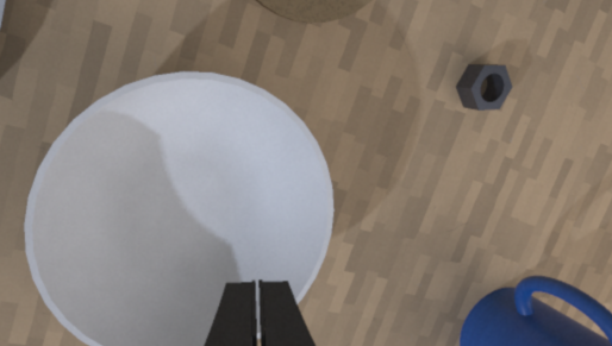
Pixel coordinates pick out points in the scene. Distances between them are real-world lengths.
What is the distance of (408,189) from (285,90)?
10.4 cm

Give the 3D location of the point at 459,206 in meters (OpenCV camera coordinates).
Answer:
(0.097, 0.022, 0.344)

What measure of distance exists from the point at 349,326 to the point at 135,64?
0.684 feet

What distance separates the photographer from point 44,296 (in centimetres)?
20.8

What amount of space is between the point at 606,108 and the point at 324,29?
0.717 feet

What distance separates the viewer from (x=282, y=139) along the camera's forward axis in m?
0.254

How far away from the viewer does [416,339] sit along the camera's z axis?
359 mm

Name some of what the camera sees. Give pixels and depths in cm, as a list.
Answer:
- bowl [174, 212]: 26.1 cm
- nut [492, 90]: 32.4 cm

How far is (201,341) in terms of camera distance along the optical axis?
255 millimetres

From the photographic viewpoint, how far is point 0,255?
234mm

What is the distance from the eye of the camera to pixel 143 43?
238 mm

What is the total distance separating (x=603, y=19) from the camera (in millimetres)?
352

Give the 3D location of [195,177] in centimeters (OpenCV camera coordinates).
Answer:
(-5.8, 0.2, 26.2)

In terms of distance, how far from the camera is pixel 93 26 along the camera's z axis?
0.746 ft
